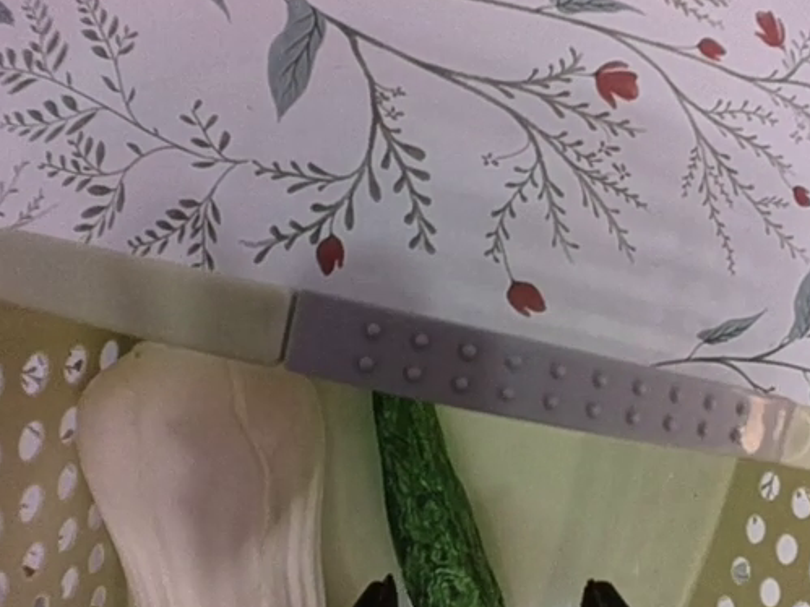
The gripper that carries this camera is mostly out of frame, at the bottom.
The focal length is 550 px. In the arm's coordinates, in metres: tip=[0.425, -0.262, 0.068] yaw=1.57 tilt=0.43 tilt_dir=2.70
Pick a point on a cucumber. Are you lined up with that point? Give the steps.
Cucumber: pixel (448, 575)
Going straight down, the gripper lands at: (459, 517)
Gap right in the image ≈ -0.004 m
Gap up in the image ≈ -0.014 m
Image right, in the arm's axes = (cos(yaw), sin(yaw)) = (cos(1.57), sin(1.57)) = (0.001, 1.000)
Image up, in the arm's axes = (-sin(yaw), cos(yaw)) = (-1.000, 0.001)
Move = gap right × image right + gap up × image up = -0.004 × (0.001, 1.000) + (-0.014) × (-1.000, 0.001) = (0.014, -0.004) m
New position = tip + move = (0.425, -0.262) + (0.014, -0.004) = (0.439, -0.266) m
Distance to move = √(0.014² + (-0.004)²) = 0.015 m
Lined up (within 0.02 m)? 0.015 < 0.02, so yes
